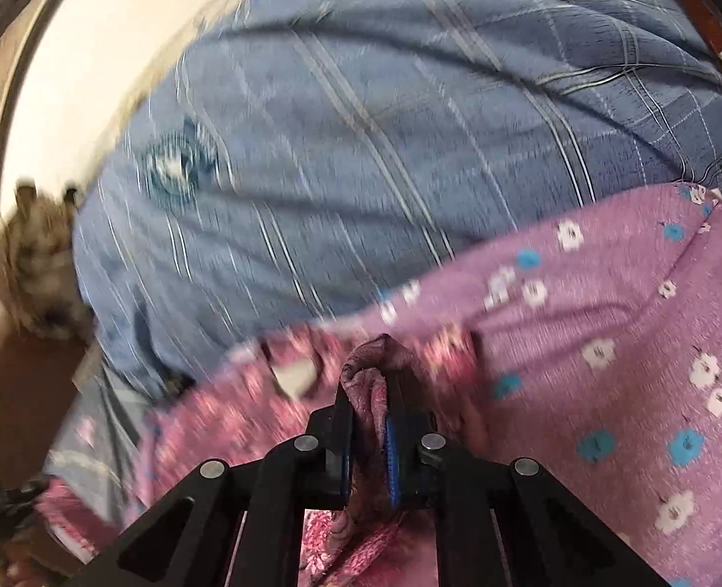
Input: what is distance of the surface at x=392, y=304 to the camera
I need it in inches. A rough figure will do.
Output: Approximately 11 inches.
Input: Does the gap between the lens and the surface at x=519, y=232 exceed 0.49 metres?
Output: No
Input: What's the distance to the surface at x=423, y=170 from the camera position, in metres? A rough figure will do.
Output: Close to 0.24 metres.
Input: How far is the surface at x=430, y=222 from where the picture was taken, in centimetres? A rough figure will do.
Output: About 26 centimetres from the camera.
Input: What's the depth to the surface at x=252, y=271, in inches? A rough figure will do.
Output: Depth: 13 inches.
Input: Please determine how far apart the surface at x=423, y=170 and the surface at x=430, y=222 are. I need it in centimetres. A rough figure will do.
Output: I'd say 5 centimetres.
